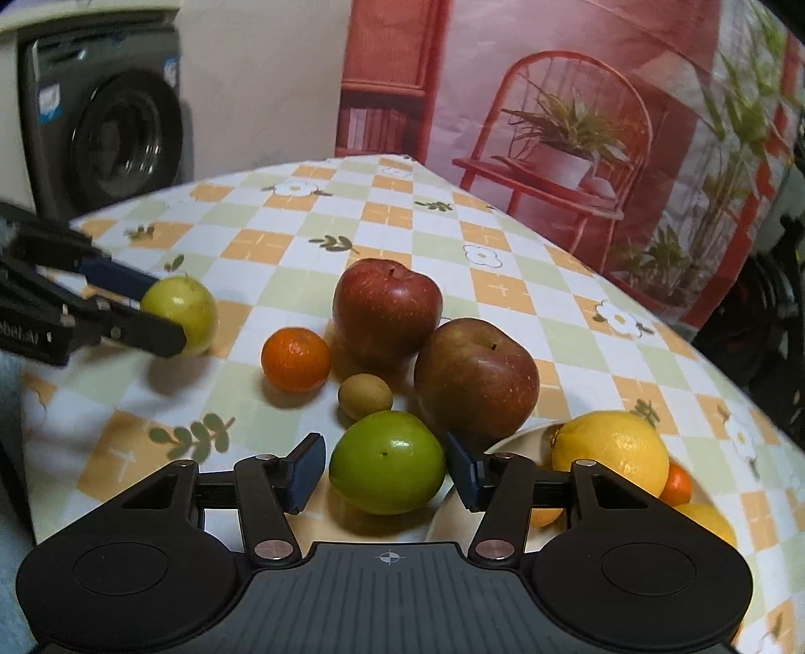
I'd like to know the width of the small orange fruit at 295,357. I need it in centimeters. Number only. 3.7
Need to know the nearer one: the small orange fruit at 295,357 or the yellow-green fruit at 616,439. yellow-green fruit
